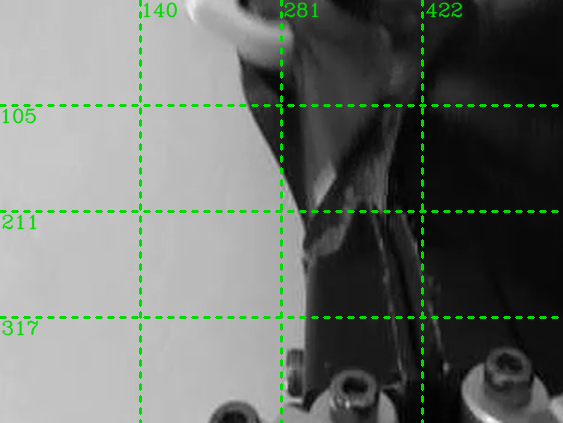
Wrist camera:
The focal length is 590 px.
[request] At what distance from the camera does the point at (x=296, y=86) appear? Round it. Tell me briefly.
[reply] It's roughly 15 centimetres from the lens.
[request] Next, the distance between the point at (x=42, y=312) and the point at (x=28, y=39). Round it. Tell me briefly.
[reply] About 10 centimetres apart.
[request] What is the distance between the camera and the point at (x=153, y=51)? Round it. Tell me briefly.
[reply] It's roughly 19 centimetres from the lens.
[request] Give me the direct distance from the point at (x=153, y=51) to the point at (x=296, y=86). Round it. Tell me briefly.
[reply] Approximately 6 centimetres.
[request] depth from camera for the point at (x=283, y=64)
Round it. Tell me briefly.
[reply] Roughly 15 centimetres.
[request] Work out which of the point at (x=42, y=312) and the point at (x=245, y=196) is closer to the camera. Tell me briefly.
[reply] The point at (x=245, y=196), by the look of it.
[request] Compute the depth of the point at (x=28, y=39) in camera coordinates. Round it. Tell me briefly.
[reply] About 21 centimetres from the camera.
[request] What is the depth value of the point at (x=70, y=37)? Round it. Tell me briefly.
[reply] About 20 centimetres from the camera.
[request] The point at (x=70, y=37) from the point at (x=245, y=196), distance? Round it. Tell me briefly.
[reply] Just about 7 centimetres.
